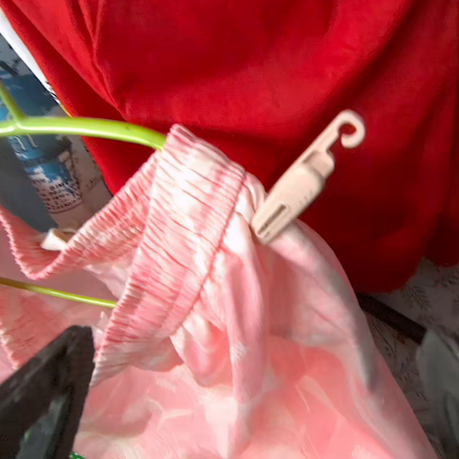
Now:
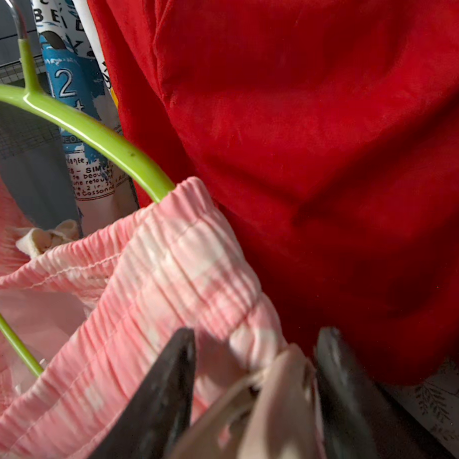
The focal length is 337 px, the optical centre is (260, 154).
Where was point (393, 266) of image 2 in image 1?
[363, 199]
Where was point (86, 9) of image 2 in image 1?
[14, 34]
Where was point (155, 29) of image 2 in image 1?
[92, 43]
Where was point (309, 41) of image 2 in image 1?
[246, 20]
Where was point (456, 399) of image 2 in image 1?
[435, 289]
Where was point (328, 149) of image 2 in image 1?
[285, 117]
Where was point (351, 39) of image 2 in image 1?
[285, 8]
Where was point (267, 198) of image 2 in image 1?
hidden
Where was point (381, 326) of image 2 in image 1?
[363, 250]
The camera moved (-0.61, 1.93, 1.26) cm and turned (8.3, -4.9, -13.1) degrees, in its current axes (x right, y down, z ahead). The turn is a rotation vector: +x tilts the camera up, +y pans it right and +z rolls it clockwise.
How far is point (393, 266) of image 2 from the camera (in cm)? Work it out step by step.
Same point in image 1: (363, 199)
Lens distortion: small, but non-square pixels can throw off triangulation
Depth ≈ 28.9 cm
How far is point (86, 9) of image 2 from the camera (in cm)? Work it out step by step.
Same point in image 1: (14, 34)
Lens distortion: small, but non-square pixels can throw off triangulation
Depth ≈ 22.9 cm
